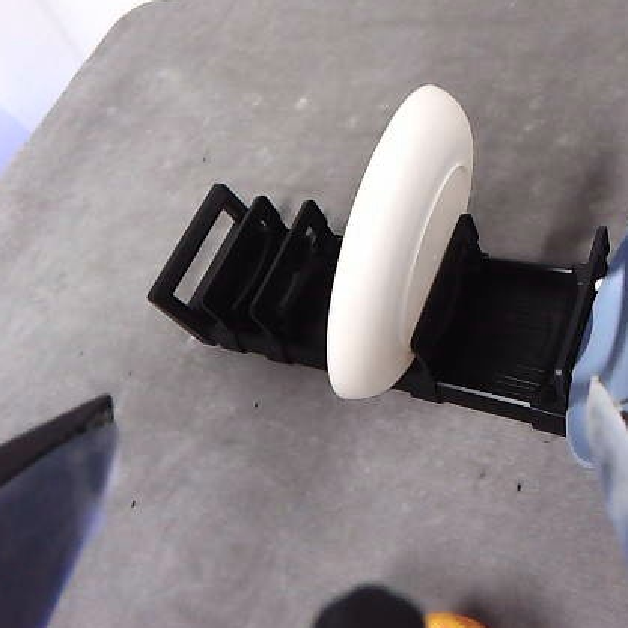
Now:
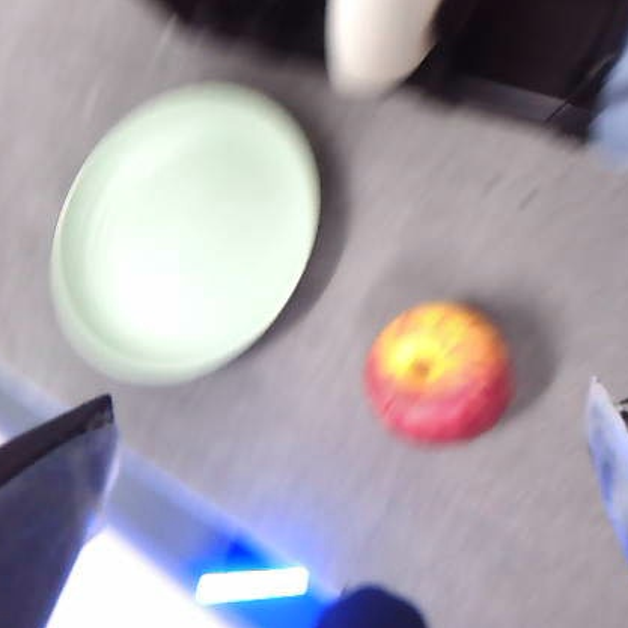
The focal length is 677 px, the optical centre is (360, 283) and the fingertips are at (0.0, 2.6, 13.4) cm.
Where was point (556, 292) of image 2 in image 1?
[554, 588]
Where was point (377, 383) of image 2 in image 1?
out of view
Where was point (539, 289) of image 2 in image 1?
[537, 585]
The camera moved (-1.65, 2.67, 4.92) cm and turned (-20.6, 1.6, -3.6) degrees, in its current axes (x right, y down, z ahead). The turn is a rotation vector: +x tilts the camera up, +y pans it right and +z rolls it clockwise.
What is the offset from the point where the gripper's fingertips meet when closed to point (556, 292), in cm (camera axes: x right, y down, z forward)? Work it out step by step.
In image 1: (554, 588)
Lens distortion: small
Without the rotation = (554, 588) rotated by (20.6, -1.6, 3.6) degrees = (507, 335)
Disparity in x = 507 - 556 = -49 px
Pixels from centre = 507 - 360 = 147 px
Depth = (focal length * move right - pixels from centre * move ahead) / disparity = (677 * (-1.65) - 147 * 4.92) / (-49) = (-1117.05 - 723.24) / (-49) = -1840.29 / (-49) = 37.6 cm
Right of the camera = (x - centre x) * depth / focal length = (556 - 360) * 37.6 / 677 = 10.9 cm
Down from the camera = (y - centre y) * depth / focal length = (292 - 283) * 37.6 / 677 = 0.5 cm
From the fingertips = (right, down, depth) - fingertips = (10.9, 0.5, 37.6) - (0.0, 2.6, 13.4) = (10.9, -2.1, 24.2) cm
Between the fingers? no
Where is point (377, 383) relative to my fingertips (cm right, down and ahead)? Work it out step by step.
In image 1: out of view, so can't triangulate
Estimated depth: about 33.7 cm
Right of the camera = (x - centre x) * depth / focal length = (377 - 360) * 33.7 / 677 = 0.8 cm
Down from the camera = (y - centre y) * depth / focal length = (383 - 283) * 33.7 / 677 = 5.0 cm
From the fingertips = (right, down, depth) - fingertips = (0.8, 5.0, 33.7) - (0.0, 2.6, 13.4) = (0.8, 2.4, 20.3) cm
Between the fingers? no
